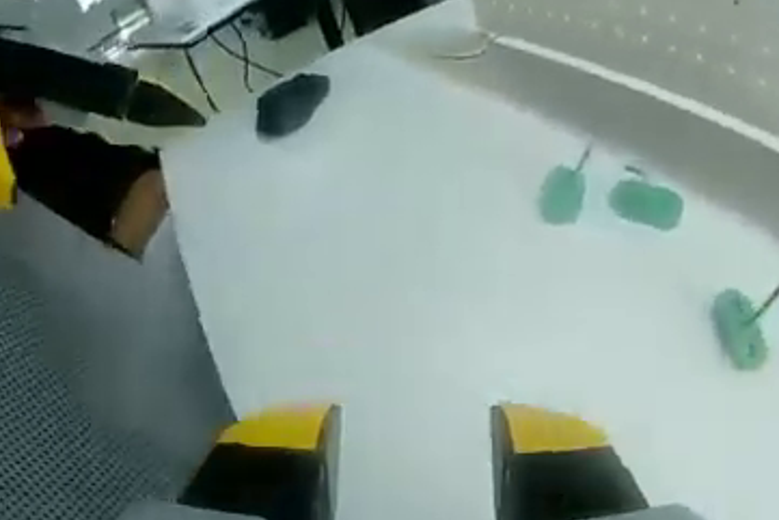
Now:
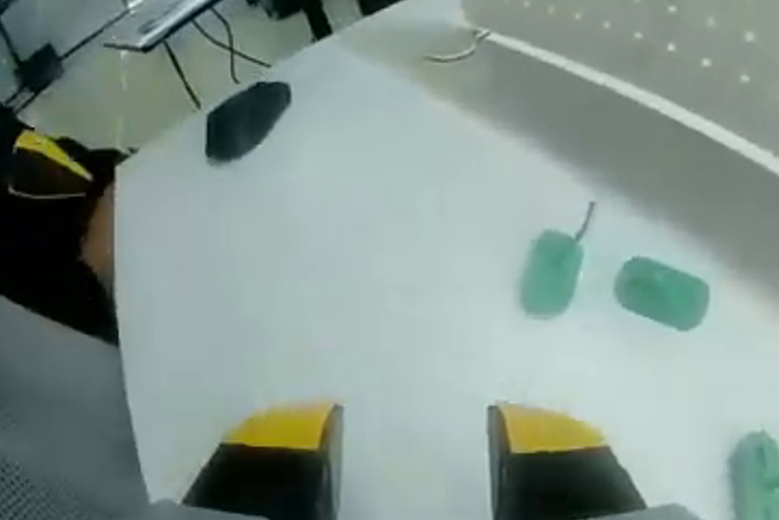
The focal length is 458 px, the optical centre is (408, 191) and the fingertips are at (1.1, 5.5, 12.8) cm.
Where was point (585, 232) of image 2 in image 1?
[585, 163]
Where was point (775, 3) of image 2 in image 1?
[748, 8]
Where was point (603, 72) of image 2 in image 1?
[601, 66]
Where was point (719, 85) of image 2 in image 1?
[702, 74]
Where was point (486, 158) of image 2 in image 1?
[504, 124]
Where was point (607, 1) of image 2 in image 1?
[603, 9]
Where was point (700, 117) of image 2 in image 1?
[683, 97]
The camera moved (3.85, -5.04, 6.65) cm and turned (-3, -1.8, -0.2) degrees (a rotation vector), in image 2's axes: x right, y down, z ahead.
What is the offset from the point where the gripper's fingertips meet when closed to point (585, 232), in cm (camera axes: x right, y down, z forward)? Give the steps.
Match in image 1: (585, 163)
Lens distortion: small
Corrected for the turn = (585, 163) rotated by (3, 1.8, 0.2) degrees = (603, 139)
Disparity in y = 139 − 232 = -93 px
Pixels from centre = 139 − 191 = -52 px
Depth = (focal length × move down − pixels from centre × move ahead) / disparity = (458 × (-5.04) − (-52) × 6.65) / (-93) = (-2308.32 − (-345.8)) / (-93) = -1962.52 / (-93) = 21.1 cm
Right of the camera ≈ 8.6 cm
Down from the camera ≈ 2.0 cm
Offset = (right, down, depth) − fingertips = (8.6, 2.0, 21.1) − (1.1, 5.5, 12.8) = (7.5, -3.5, 8.3) cm
Is that point where the fingertips would close? no
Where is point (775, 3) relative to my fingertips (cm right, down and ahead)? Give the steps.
Match in image 1: (748, 8)
Lens distortion: too large to triangulate
Estimated depth ≈ 15.5 cm
Right of the camera ≈ 17.9 cm
Down from the camera ≈ -9.2 cm
Offset = (right, down, depth) − fingertips = (17.9, -9.2, 15.5) − (1.1, 5.5, 12.8) = (16.8, -14.7, 2.7) cm
Is that point where the fingertips would close? no
